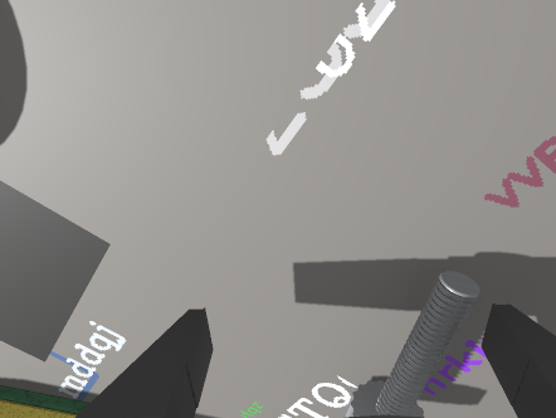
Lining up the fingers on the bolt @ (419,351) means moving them 0.9 inches right and 0.4 inches down.
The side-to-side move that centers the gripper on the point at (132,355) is 3.2 inches left.
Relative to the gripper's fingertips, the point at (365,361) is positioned 0.5 inches right, 1.4 inches down and 0.8 inches forward.
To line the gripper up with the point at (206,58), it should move 1.5 inches left and 2.7 inches up.
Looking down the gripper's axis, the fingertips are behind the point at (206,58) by 0.9 inches.
